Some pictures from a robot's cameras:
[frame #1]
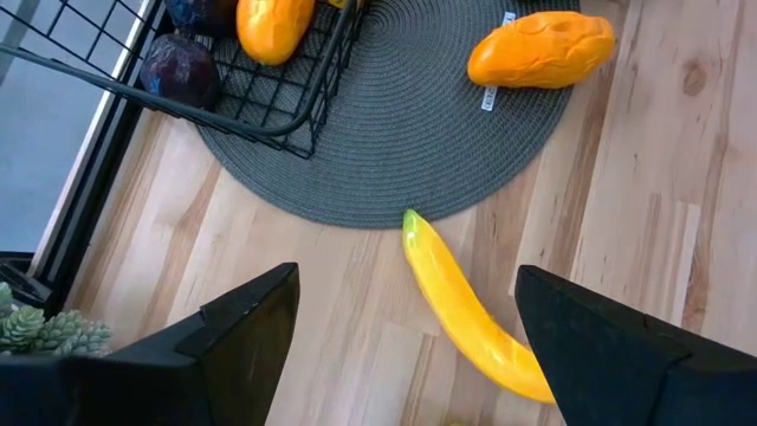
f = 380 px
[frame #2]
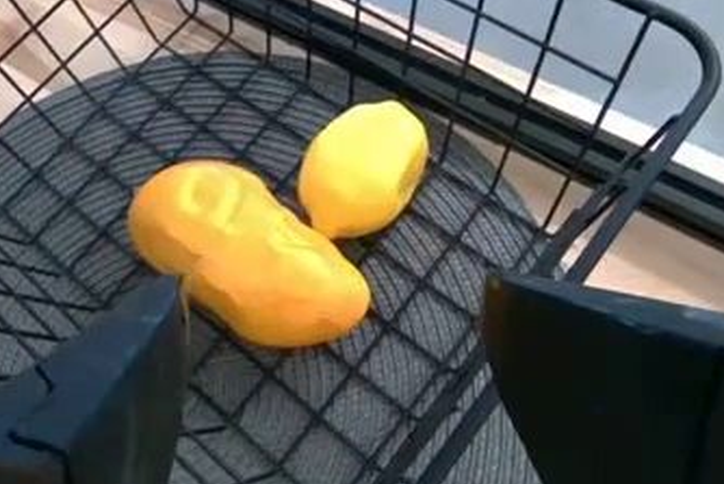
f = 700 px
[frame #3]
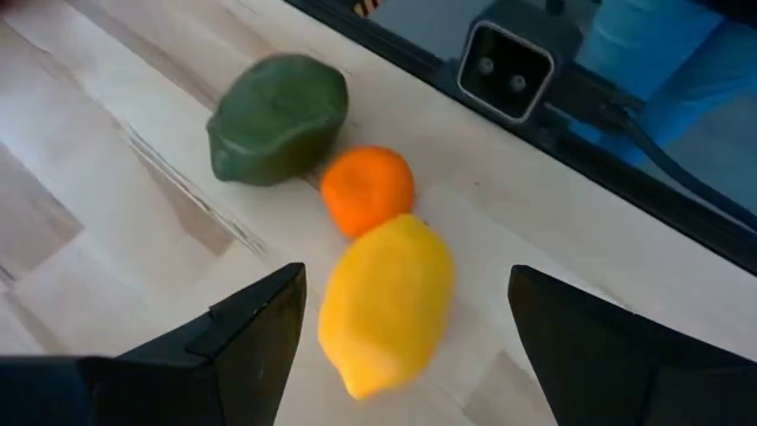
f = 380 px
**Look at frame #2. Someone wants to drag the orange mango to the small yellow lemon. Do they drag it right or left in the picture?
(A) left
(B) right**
(B) right

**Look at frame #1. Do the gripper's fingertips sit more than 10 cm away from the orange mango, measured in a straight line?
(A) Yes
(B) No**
(A) Yes

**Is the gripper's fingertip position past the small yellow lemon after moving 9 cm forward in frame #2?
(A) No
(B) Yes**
(A) No

